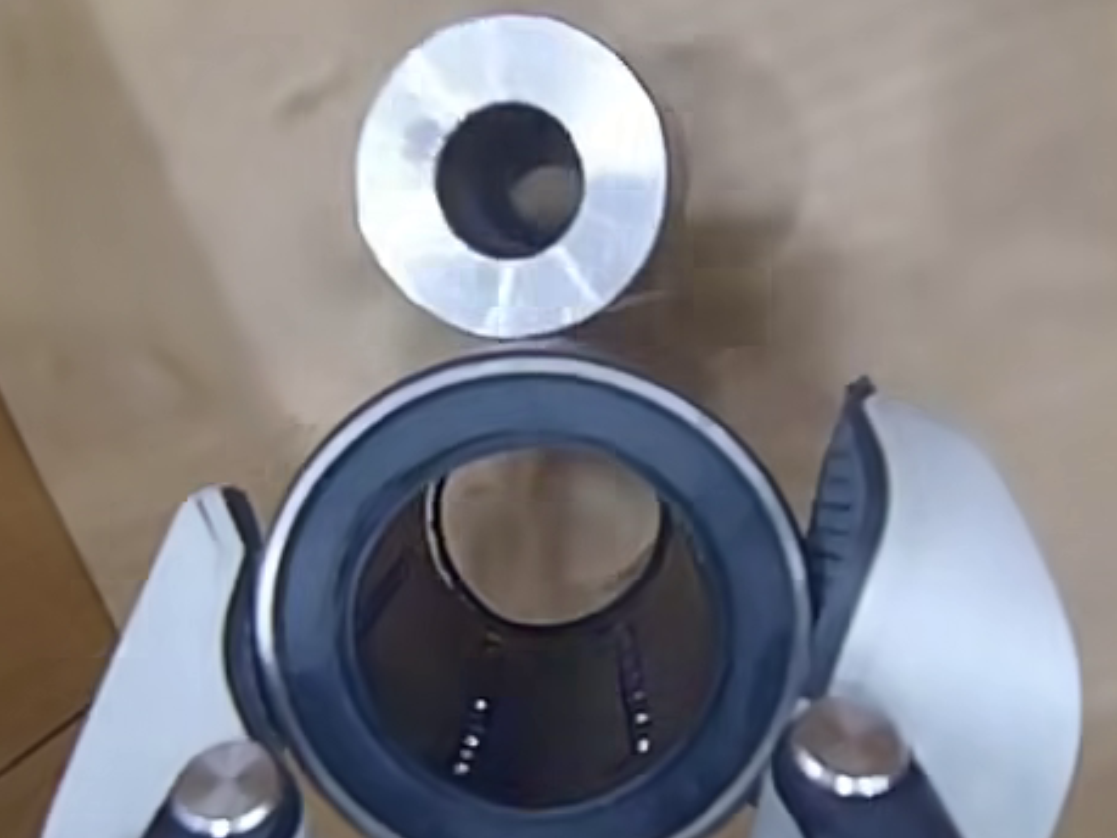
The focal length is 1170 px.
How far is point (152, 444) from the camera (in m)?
0.209
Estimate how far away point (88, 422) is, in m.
0.210
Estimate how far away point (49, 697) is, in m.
0.198
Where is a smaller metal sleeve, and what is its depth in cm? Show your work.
Location: (604, 157)
Opposite edges: (356, 177), (668, 177)
Size in pixels = 668 − 356 = 312 px
True size ≈ 3.8 cm
Depth = focal length × true size ÷ size in pixels = 1170 × 3.8 ÷ 312 = 14.2 cm
